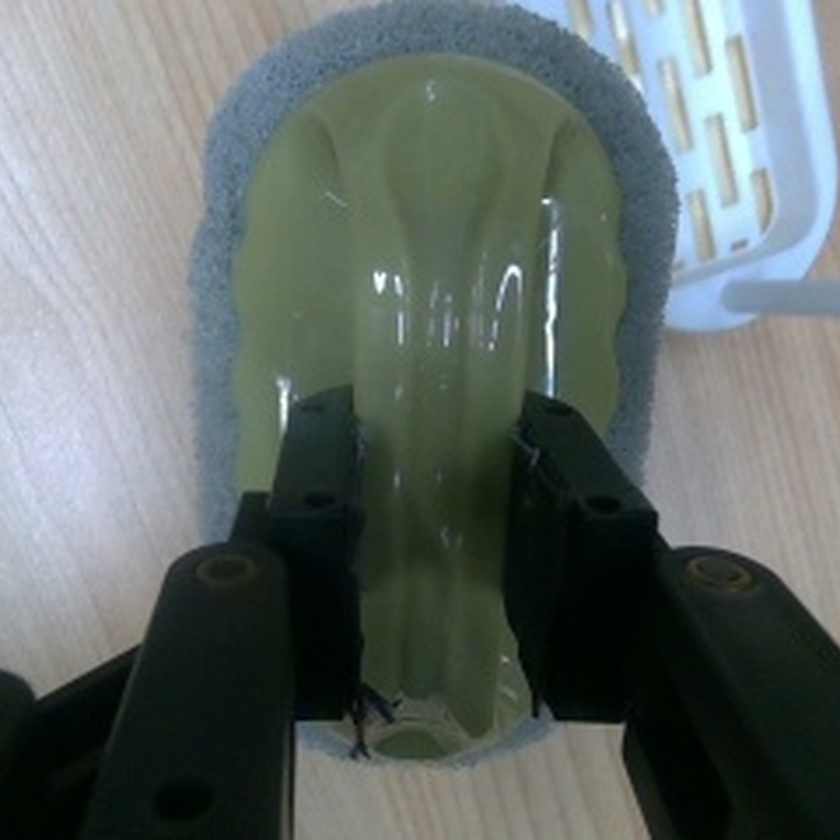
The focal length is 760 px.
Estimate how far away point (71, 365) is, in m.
0.187
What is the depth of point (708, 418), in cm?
21.1
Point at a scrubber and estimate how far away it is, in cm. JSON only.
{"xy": [432, 243], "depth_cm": 9.3}
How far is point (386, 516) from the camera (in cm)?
9.6
